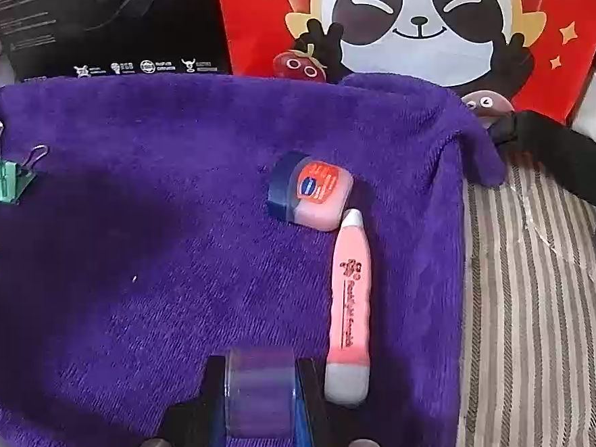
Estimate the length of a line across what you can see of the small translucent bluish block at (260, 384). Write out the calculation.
Actual size ~ 2.6 cm
Endpoints: (259, 439), (261, 349)
Size in the image = sqrt((261 - 259)**2 + (439 - 349)**2) = 90 px
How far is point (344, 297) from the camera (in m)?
0.160
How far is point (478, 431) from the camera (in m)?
0.139
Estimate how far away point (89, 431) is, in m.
0.152
